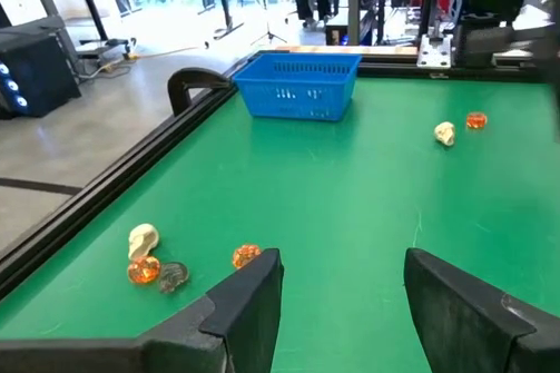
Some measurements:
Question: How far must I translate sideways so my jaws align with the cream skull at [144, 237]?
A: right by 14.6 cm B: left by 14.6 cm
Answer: B: left by 14.6 cm

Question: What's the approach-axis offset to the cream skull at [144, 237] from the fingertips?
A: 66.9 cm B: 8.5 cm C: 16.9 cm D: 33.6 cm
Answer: C: 16.9 cm

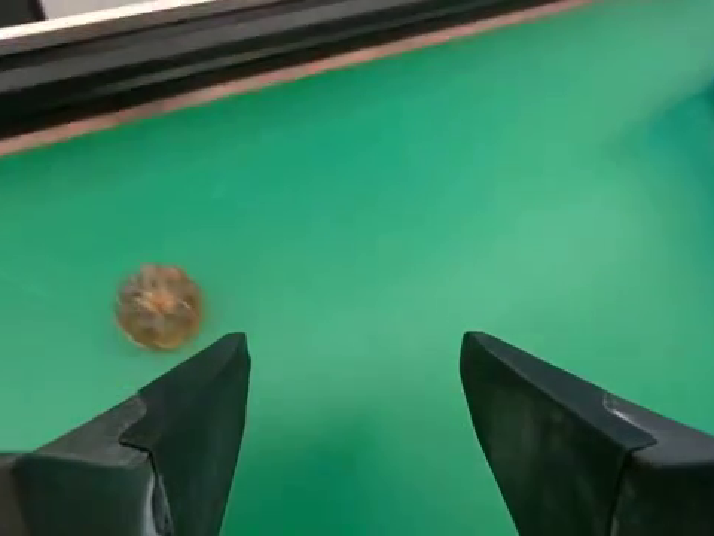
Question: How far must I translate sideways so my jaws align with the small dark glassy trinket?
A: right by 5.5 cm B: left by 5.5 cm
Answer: B: left by 5.5 cm

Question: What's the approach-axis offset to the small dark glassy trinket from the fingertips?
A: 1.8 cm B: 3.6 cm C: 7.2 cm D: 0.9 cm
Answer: B: 3.6 cm

